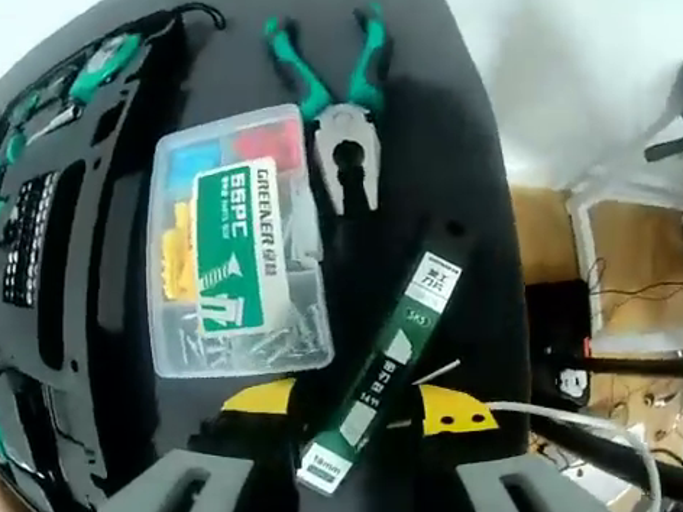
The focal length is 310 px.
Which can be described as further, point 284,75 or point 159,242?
point 284,75

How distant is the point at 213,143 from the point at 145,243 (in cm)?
6.0

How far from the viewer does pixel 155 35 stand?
12.9 centimetres

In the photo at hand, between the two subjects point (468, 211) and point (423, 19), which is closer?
point (468, 211)

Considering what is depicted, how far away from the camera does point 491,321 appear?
4.74 inches

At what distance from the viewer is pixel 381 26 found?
0.481 feet

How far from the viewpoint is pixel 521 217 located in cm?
95.3

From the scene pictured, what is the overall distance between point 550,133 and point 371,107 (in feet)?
2.621

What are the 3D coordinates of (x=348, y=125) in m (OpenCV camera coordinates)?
(0.002, -0.059, 0.128)

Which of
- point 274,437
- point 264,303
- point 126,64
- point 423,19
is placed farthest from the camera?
point 423,19

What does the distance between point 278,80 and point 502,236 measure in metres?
0.139

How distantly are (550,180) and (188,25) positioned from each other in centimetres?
113.7

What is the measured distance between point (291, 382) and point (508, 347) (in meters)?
0.093

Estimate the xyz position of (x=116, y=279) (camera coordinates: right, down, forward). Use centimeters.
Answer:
(-11.5, 1.3, 12.5)

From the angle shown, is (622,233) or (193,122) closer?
(193,122)

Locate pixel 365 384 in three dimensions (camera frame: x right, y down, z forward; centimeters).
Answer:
(0.8, 4.7, 10.5)

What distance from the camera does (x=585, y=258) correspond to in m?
0.885

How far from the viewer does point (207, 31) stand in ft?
0.510

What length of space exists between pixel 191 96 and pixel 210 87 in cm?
1.2

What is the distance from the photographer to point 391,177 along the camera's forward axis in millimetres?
134

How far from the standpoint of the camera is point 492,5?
327 millimetres

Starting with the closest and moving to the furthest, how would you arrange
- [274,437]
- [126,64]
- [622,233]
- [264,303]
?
[274,437]
[264,303]
[126,64]
[622,233]

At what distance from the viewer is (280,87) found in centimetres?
14.1
